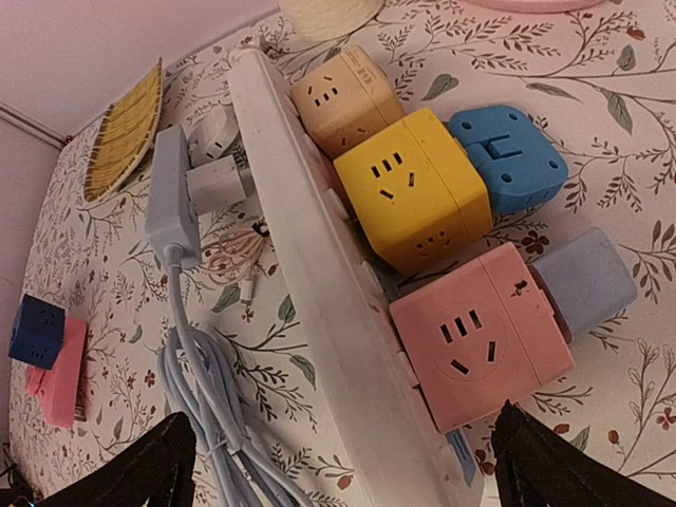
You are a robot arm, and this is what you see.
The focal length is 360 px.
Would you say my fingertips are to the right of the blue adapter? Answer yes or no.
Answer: no
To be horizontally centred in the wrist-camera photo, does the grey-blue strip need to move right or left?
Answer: right
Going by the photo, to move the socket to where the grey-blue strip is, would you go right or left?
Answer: left
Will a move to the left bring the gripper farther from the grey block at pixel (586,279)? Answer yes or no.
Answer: yes
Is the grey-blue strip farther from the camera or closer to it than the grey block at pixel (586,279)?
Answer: farther
